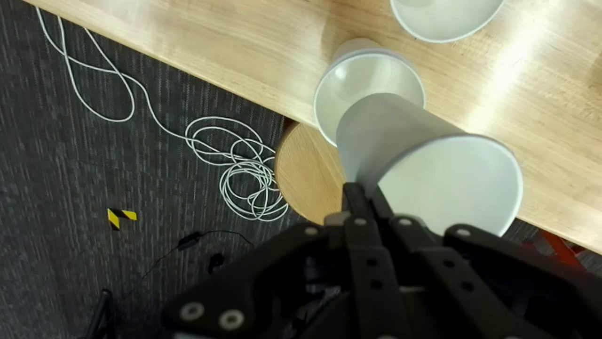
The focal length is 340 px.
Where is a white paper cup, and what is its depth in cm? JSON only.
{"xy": [368, 71], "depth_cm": 23.6}
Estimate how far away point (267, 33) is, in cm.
32.5
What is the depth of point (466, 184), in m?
0.19
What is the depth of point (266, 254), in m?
0.10
